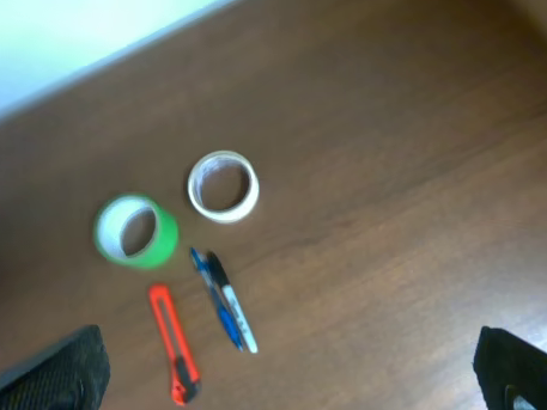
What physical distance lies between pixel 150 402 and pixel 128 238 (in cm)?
21.0

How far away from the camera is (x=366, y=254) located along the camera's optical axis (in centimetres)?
48.6

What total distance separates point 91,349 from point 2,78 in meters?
0.653

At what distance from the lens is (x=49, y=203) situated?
58.1 centimetres

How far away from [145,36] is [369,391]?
2.015ft

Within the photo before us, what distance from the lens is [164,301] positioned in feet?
1.655

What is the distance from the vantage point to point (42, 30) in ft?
1.820

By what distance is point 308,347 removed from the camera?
46.7 centimetres

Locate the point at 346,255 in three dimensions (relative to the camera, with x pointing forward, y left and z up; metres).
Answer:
(0.490, -0.093, -0.064)

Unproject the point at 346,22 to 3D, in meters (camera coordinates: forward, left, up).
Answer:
(0.591, -0.114, 0.283)

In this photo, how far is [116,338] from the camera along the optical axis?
0.507 meters

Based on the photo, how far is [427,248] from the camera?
1.562 ft

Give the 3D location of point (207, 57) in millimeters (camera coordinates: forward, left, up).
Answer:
(612, 102, 231)

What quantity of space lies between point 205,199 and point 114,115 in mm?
209

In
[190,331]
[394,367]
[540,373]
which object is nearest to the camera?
[540,373]

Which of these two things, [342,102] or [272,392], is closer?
[272,392]

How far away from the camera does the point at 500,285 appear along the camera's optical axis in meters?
0.450

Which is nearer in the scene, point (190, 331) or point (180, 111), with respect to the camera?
point (190, 331)

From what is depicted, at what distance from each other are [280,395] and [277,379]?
18 millimetres

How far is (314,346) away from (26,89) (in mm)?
581

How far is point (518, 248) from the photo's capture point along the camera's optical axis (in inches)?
18.04

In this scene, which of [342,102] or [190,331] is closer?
[190,331]

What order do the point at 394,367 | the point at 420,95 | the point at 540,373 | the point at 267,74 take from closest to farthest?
the point at 540,373
the point at 394,367
the point at 420,95
the point at 267,74
